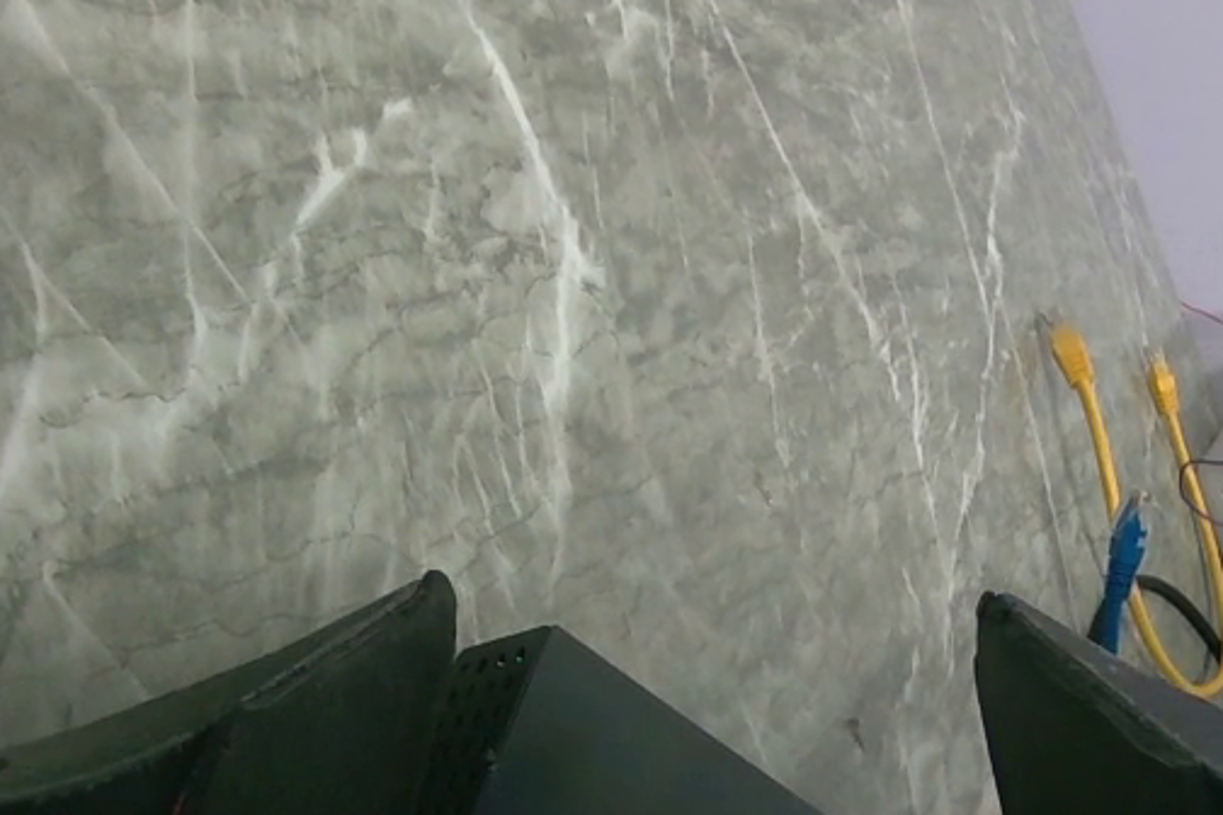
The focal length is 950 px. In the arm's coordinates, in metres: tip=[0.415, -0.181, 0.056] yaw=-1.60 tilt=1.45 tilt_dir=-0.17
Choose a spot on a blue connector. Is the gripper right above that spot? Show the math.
Blue connector: pixel (1110, 610)
Spot straight below the gripper: (542, 665)
Offset right in the image ≈ 0.264 m
Offset up in the image ≈ 0.092 m
Image right, in the arm's axes = (cos(yaw), sin(yaw)) = (cos(-1.60), sin(-1.60)) = (-0.029, -1.000)
Image up, in the arm's axes = (-sin(yaw), cos(yaw)) = (1.000, -0.029)
Move = offset right × image right + offset up × image up = 0.264 × (-0.029, -1.000) + 0.092 × (1.000, -0.029) = (0.084, -0.267) m
Goal = tip + move = (0.415, -0.181) + (0.084, -0.267) = (0.499, -0.448) m
Distance to move = √(0.084² + (-0.267)²) = 0.280 m
Lined up (within 0.02 m)? 0.280 ≥ 0.02, so no
